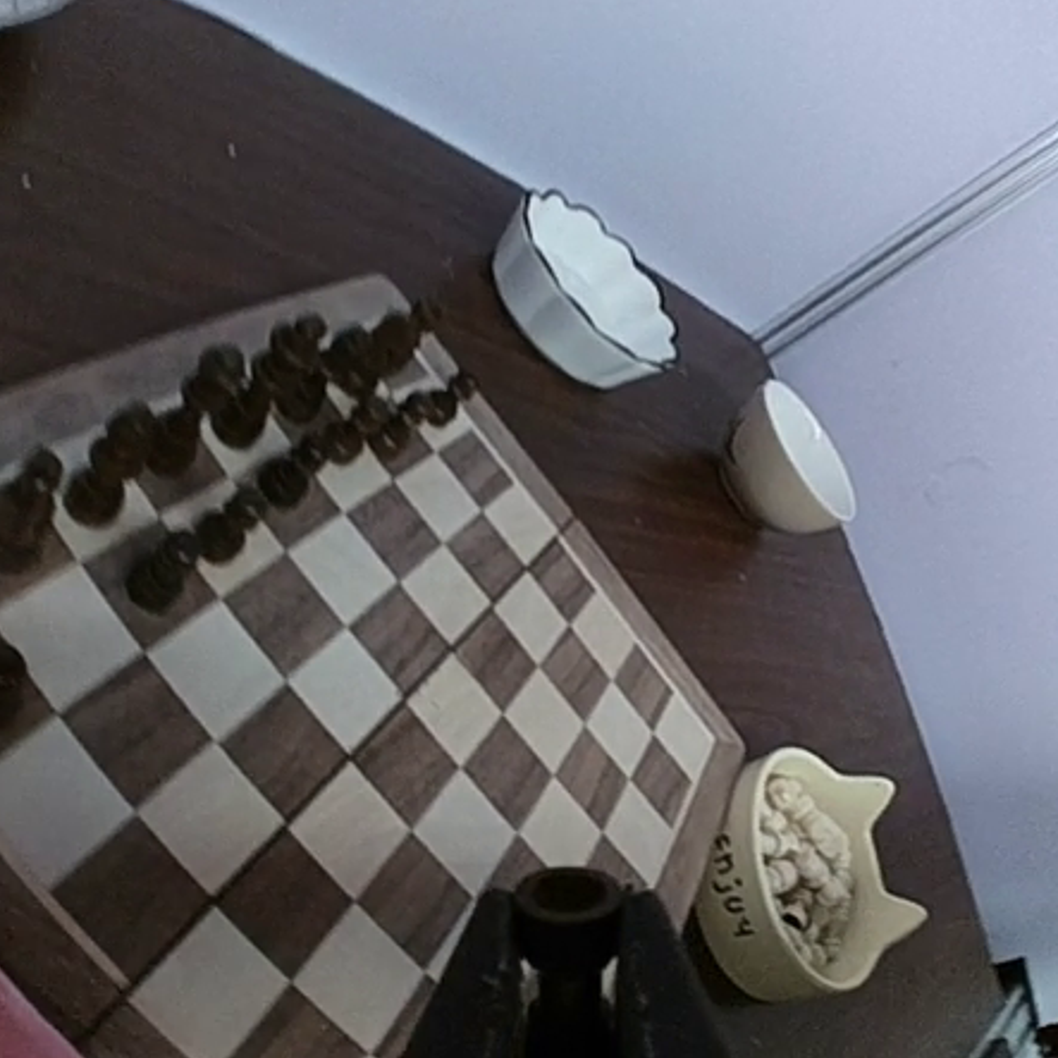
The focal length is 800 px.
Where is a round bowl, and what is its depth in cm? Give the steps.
Position in the image: (786, 474)
Edge pixels: (742, 411), (826, 530)
Size in the image = √((826 - 742)² + (530 - 411)²) = 146 px
Physical size ≈ 10.2 cm
Depth = focal length × physical size / size in the image = 800 × 10.2 / 146 = 55.9 cm
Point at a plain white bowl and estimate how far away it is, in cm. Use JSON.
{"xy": [612, 297], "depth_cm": 54.4}
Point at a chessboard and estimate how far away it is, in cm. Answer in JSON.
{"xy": [240, 798], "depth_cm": 18.8}
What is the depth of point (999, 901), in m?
0.61
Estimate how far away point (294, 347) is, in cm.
21.8
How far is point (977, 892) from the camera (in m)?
0.62
